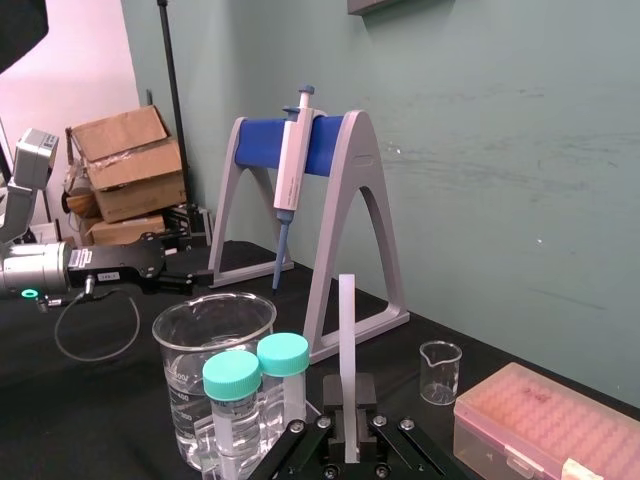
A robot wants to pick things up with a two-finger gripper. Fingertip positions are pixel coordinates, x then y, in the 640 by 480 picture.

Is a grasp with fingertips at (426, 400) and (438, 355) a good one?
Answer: Yes

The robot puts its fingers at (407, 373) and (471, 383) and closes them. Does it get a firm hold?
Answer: Yes

